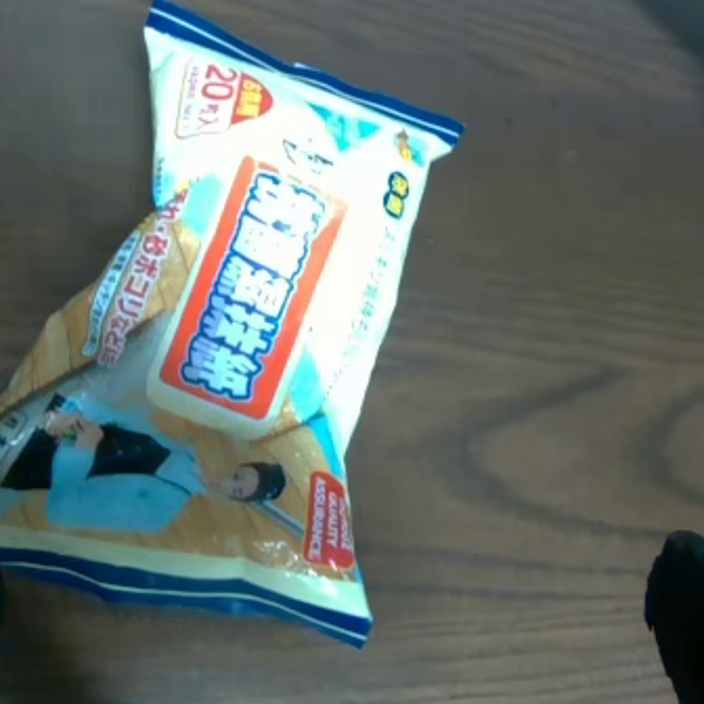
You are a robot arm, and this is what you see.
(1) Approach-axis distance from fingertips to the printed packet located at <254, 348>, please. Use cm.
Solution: 13.1 cm.
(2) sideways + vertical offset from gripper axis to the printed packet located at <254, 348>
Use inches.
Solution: 0.9 in left and 1.4 in down.
